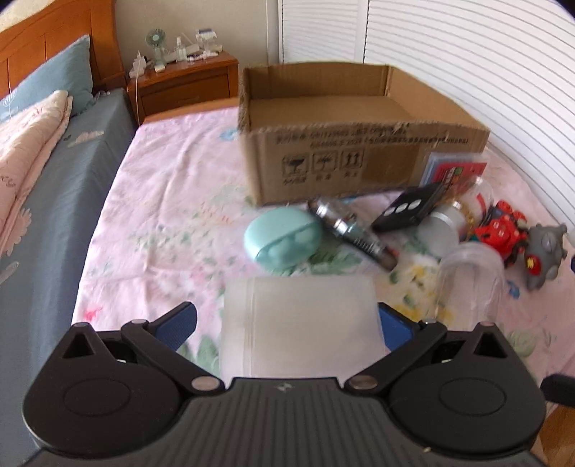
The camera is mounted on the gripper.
> Of the two, the point at (304, 261) and the point at (71, 186), which is closest to the camera?
The point at (304, 261).
> Depth reading at the point at (216, 266)?
20.2 centimeters.
> Check if the point at (268, 248) is closer to camera than the point at (387, 77). Write 1 for yes and 0 for no.
1
> Compare the depth of the point at (415, 316) and the point at (328, 84). Which is farther?
The point at (328, 84).
